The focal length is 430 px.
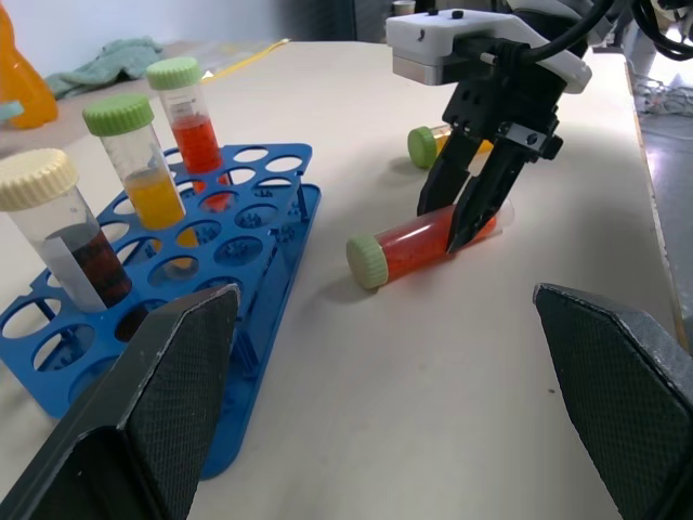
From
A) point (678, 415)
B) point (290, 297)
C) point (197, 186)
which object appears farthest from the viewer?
point (197, 186)

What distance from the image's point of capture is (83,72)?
667mm

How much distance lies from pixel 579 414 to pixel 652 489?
20mm

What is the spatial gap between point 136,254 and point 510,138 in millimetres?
231

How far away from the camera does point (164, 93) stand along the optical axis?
0.277 meters

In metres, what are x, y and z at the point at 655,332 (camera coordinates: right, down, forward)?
(0.051, 0.011, 0.069)

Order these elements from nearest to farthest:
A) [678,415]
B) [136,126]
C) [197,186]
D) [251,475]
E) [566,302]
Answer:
[678,415]
[566,302]
[251,475]
[136,126]
[197,186]

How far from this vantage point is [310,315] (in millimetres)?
251

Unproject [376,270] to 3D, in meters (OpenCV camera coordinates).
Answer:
(0.017, 0.004, 0.253)

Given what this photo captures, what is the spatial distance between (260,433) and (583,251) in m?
0.222

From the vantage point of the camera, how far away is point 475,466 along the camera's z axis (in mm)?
177

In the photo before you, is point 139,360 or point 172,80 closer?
point 139,360

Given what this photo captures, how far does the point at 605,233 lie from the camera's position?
11.19 inches

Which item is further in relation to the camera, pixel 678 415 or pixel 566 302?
pixel 566 302

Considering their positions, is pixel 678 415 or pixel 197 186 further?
pixel 197 186

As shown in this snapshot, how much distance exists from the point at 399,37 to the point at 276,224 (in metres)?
0.121

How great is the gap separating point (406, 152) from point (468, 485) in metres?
0.302

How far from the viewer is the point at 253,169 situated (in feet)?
1.015

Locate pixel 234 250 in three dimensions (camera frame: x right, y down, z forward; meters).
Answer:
(-0.064, -0.007, 0.245)

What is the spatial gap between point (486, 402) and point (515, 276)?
0.300 feet

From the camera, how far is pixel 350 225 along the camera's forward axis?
1.039 feet

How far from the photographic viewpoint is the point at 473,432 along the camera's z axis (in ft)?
0.615

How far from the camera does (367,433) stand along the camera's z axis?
192mm
